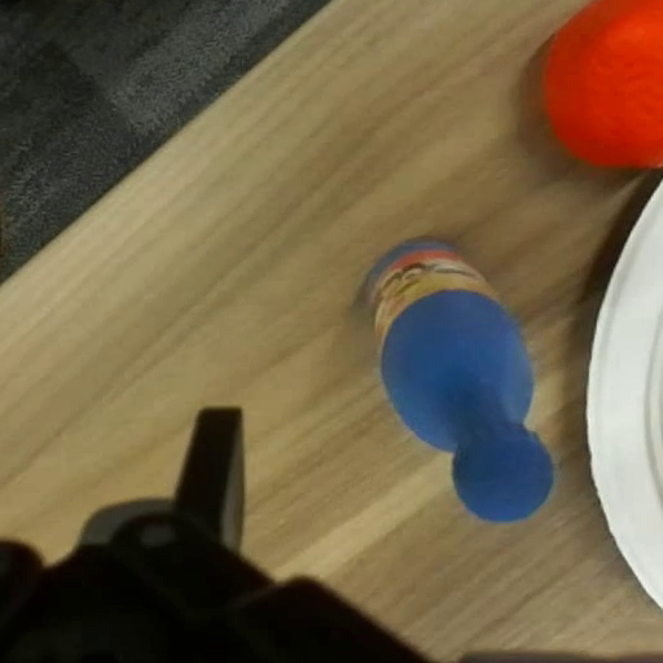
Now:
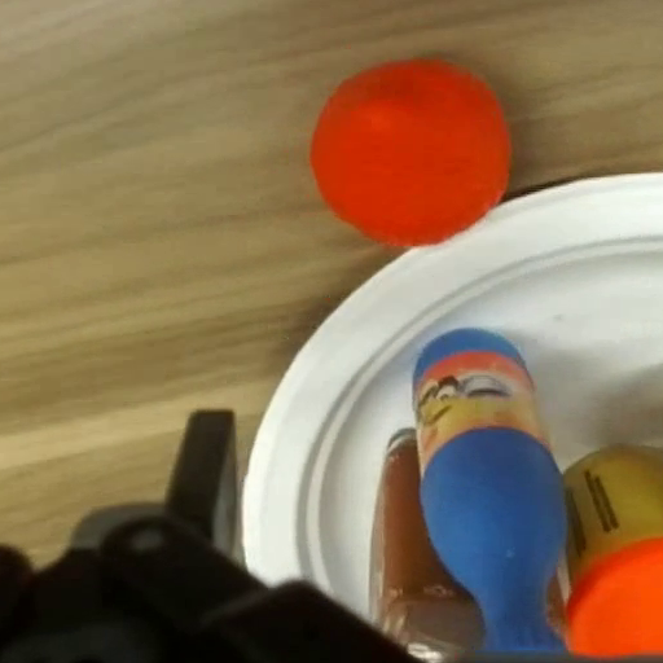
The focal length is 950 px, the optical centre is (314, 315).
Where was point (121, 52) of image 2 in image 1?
[330, 113]
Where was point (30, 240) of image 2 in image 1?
[303, 323]
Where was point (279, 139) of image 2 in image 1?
[498, 129]
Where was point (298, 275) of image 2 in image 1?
[560, 249]
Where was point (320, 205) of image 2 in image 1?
[557, 174]
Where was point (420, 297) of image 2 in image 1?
out of view
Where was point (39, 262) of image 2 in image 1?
[317, 340]
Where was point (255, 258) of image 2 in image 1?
[515, 250]
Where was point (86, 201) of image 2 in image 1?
[342, 264]
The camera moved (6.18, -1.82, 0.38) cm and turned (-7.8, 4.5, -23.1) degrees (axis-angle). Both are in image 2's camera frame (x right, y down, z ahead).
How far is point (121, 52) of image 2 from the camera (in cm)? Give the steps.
In image 1: (330, 113)
Lens distortion: small
Corrected for the turn = (330, 113) rotated by (7.8, -4.5, 23.1) degrees = (364, -15)
Disparity in x = 364 - 121 = 243 px
Pixels from centre = 364 - 314 = 50 px
Depth = (focal length · move right - pixels from centre · move ahead) / disparity = (950 · 6.18 - 50 · 0.38) / 243 = (5871 - 19) / 243 = 5852 / 243 = 24.1 cm
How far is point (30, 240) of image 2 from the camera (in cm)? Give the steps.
In image 1: (303, 323)
Lens distortion: small
Corrected for the turn = (303, 323) rotated by (7.8, -4.5, 23.1) degrees = (253, 176)
Disparity in x = 253 - 30 = 223 px
Pixels from centre = 253 - 314 = -61 px
Depth = (focal length · move right - pixels from centre · move ahead) / disparity = (950 · 6.18 - (-61) · 0.38) / 223 = (5871 - (-23.18)) / 223 = 5894.18 / 223 = 26.4 cm
